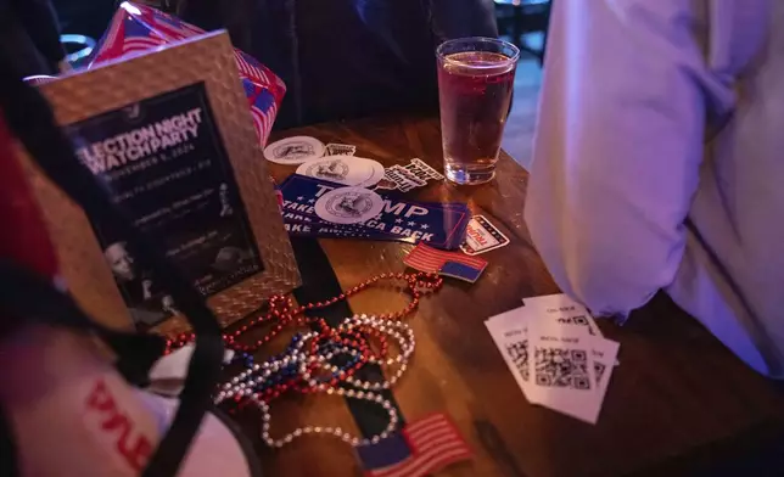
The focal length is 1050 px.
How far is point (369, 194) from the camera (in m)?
1.111
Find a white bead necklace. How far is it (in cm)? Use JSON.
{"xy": [322, 387], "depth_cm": 85.9}
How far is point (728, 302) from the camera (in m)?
0.873
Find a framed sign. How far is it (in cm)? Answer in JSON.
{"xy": [167, 185], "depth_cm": 86.4}
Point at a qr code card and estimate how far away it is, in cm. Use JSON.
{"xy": [567, 369], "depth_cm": 86.8}
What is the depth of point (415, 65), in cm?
133.7
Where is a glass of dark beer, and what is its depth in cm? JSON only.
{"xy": [474, 105], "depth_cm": 109.2}
